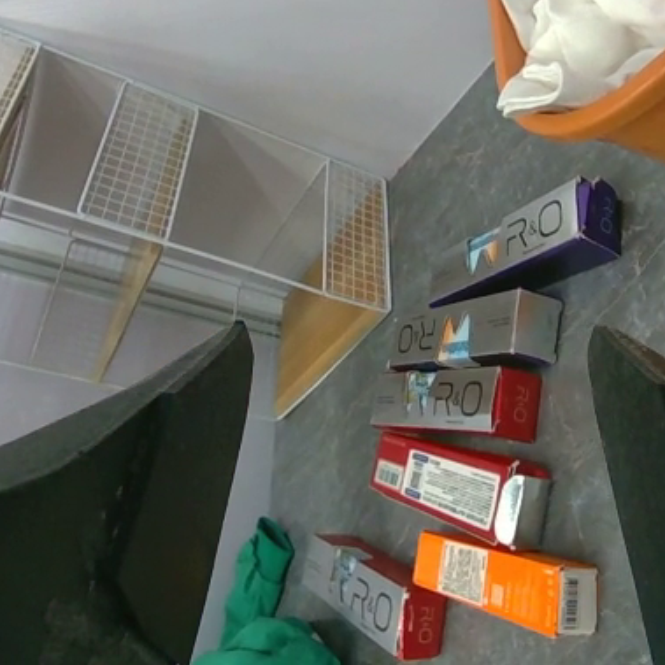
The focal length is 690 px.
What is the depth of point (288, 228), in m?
0.930
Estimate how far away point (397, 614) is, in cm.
50.4
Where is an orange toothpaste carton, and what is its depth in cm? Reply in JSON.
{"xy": [543, 593], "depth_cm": 40.0}
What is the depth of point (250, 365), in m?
0.150
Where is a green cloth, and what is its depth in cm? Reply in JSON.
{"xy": [258, 641], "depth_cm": 60.4}
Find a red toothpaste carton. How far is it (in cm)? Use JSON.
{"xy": [488, 493], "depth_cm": 46.1}
